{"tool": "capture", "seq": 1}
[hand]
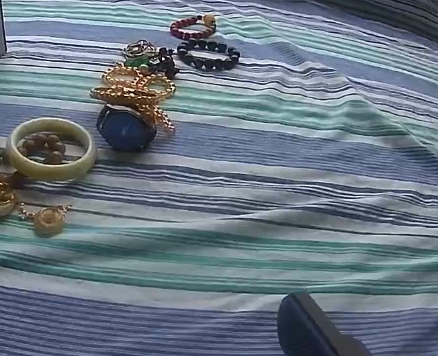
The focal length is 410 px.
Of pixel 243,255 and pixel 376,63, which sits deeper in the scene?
It would be pixel 376,63.
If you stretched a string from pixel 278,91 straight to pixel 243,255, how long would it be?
Estimated: 9.3 in.
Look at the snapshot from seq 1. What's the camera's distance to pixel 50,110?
The depth is 14.8 in.
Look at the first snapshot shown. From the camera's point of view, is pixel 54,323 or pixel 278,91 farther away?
The more distant is pixel 278,91.
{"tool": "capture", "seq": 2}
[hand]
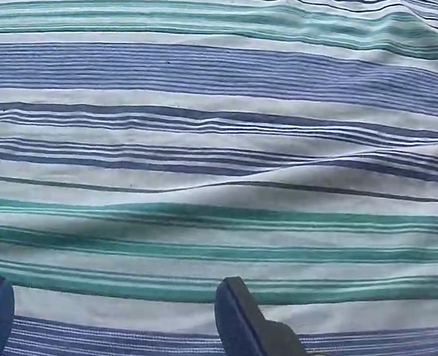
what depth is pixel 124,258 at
It's roughly 7.3 in from the lens.
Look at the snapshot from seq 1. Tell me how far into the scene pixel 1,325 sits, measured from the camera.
Roughly 8.7 in.
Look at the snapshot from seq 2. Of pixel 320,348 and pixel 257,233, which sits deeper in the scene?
Pixel 257,233, it's more distant.
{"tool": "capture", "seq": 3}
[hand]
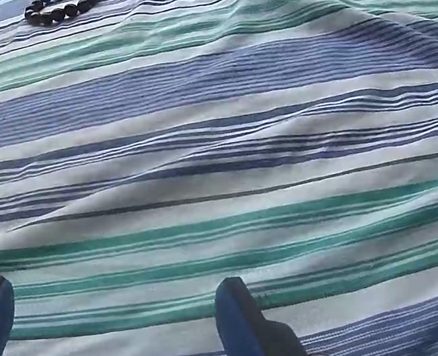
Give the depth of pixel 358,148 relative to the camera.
Pixel 358,148 sits about 8.6 in away.
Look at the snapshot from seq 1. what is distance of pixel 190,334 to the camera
Estimated at 9.9 in.
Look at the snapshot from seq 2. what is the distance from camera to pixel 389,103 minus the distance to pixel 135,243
by 3.1 in
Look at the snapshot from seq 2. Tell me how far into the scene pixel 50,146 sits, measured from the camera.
Looks like 8.6 in.
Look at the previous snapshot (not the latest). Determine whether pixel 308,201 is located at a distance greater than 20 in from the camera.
nope
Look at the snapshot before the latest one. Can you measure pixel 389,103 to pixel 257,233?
Roughly 5.7 in in a straight line.
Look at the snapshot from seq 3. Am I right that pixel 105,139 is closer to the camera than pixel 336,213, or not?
nope
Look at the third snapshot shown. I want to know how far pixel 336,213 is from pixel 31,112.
approx 8.1 in
